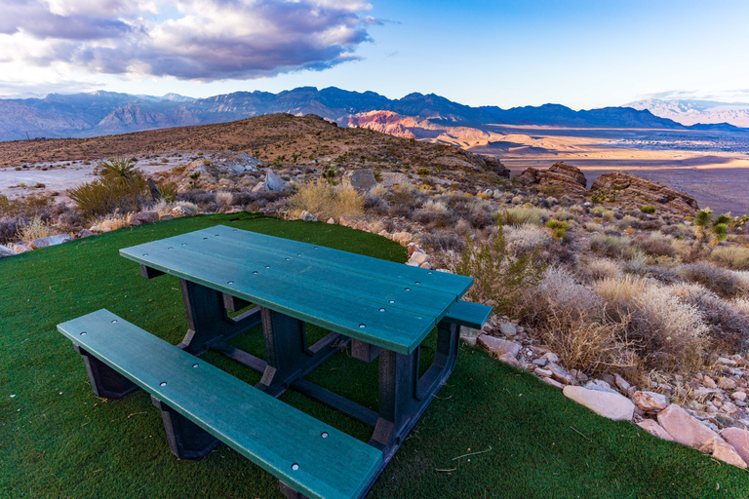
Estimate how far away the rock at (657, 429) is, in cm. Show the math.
Edges: (641, 420), (672, 441)
Real size ≈ 25.7 cm
Size in the image = √((672 - 641)² + (441 - 420)²) = 37 px
Focal length ≈ 340 px
Depth = focal length × real size / size in the image = 340 × 25.7 / 37 = 236.2 cm
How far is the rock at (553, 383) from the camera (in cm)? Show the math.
Edges: (541, 377), (563, 387)
Real size ≈ 20.1 cm
Size in the image = √((563 - 541)² + (387 - 377)²) = 24 px
Depth = focal length × real size / size in the image = 340 × 20.1 / 24 = 284.8 cm
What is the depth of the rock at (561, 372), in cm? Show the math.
Edges: (546, 366), (574, 382)
Real size ≈ 28.2 cm
Size in the image = √((574 - 546)² + (382 - 366)²) = 32 px
Depth = focal length × real size / size in the image = 340 × 28.2 / 32 = 299.6 cm
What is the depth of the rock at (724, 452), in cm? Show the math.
Edges: (706, 441), (748, 467)
Real size ≈ 30.8 cm
Size in the image = √((748 - 706)² + (467 - 441)²) = 49 px
Depth = focal length × real size / size in the image = 340 × 30.8 / 49 = 213.7 cm
